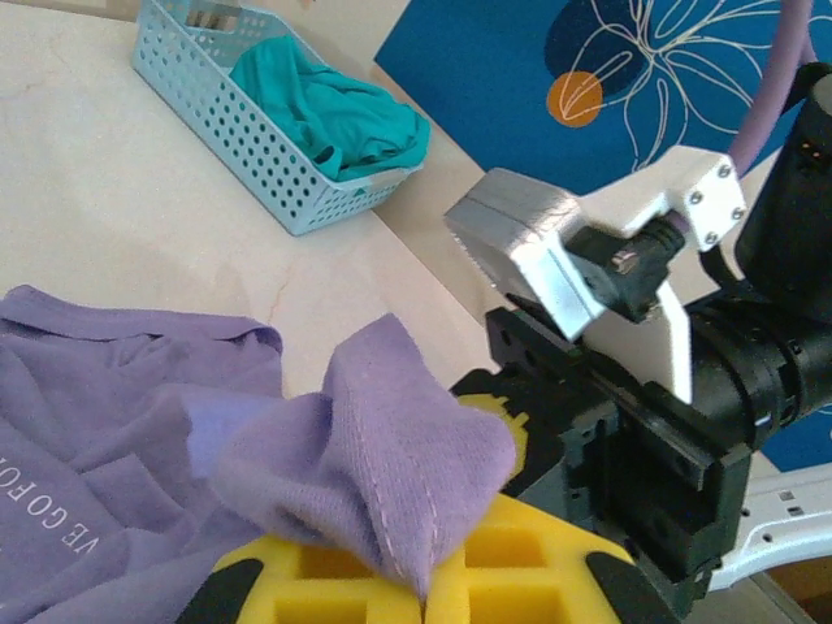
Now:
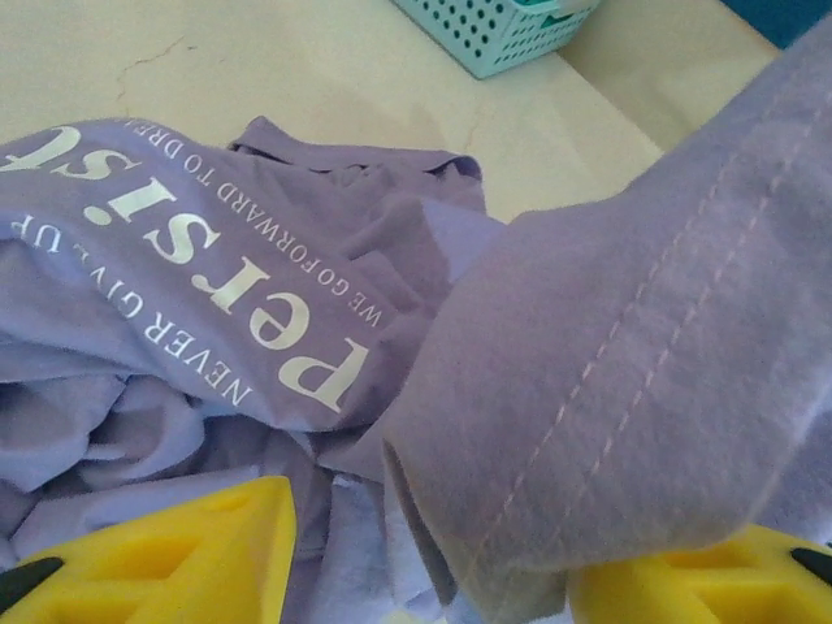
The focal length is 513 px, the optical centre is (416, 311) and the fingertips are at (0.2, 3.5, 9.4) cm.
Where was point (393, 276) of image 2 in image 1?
[147, 485]
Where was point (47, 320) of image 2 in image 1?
out of view
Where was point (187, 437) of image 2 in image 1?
out of view
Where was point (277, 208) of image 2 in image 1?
[19, 406]
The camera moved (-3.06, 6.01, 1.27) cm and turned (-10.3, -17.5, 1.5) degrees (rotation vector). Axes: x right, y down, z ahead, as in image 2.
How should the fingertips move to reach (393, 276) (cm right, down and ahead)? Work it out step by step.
Same point in image 1: (147, 485)
Lens distortion: small
Corrected for the turn = (147, 485) rotated by (10.3, 17.5, -1.5) degrees = (334, 379)
Parallax in y = 379 - 276 = 103 px
Pixels from centre = 379 - 311 = 68 px
Depth = (focal length · move down - pixels from centre · move ahead) / parallax = (513 · 6.01 - 68 · 1.27) / 103 = (3083.13 - 86.36) / 103 = 2996.77 / 103 = 29.1 cm
Right of the camera = (x - centre x) · depth / focal length = (393 - 416) · 29.1 / 513 = -1.3 cm
Down from the camera = (y - centre y) · depth / focal length = (276 - 311) · 29.1 / 513 = -2.0 cm
Offset = (right, down, depth) - fingertips = (-1.3, -2.0, 29.1) - (0.2, 3.5, 9.4) = (-1.5, -5.5, 19.7) cm
Is that point where the fingertips would close? no
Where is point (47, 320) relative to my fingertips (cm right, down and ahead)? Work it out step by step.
Same point in image 1: out of view, so can't triangulate
Depth ≈ 19.7 cm
Right of the camera ≈ -14.4 cm
Down from the camera ≈ 0.4 cm
Offset = (right, down, depth) - fingertips = (-14.4, 0.4, 19.7) - (0.2, 3.5, 9.4) = (-14.6, -3.1, 10.3) cm
Is that point where the fingertips would close? no
